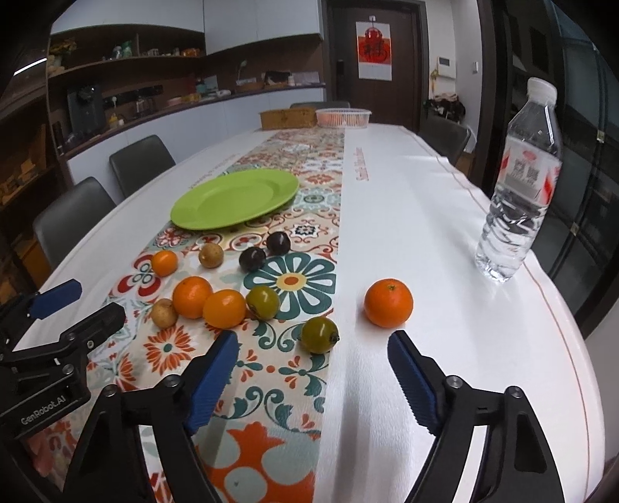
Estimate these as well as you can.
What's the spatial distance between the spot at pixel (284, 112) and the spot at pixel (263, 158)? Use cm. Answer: 54 cm
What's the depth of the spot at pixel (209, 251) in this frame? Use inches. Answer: 10 in
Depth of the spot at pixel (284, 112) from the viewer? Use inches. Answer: 37 in
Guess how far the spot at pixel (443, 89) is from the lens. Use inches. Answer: 61 in
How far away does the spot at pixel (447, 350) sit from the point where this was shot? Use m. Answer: 0.16 m
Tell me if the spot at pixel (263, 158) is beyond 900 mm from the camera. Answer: no
